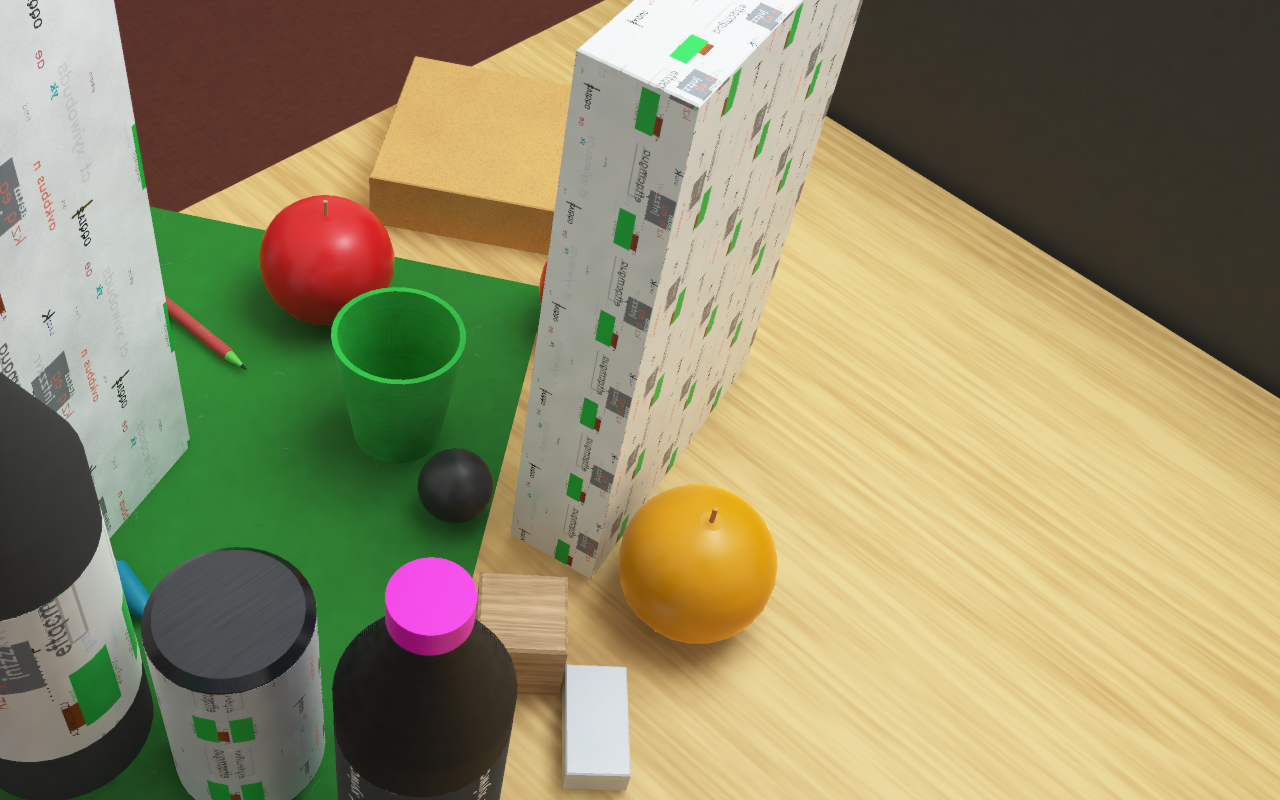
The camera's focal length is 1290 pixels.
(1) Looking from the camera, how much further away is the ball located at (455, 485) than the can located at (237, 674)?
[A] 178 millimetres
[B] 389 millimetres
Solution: A
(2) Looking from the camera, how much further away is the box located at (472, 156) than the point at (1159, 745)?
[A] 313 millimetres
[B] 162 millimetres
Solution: B
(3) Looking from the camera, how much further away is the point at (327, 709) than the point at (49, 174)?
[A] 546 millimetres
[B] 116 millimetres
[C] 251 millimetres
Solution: B
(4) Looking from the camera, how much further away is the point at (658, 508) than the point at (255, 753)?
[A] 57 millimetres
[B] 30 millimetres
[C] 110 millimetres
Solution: C
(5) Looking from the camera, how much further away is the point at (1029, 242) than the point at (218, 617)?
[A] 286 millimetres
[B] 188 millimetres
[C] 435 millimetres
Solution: C
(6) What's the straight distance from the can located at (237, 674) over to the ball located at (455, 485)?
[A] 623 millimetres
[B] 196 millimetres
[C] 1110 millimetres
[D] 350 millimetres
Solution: B
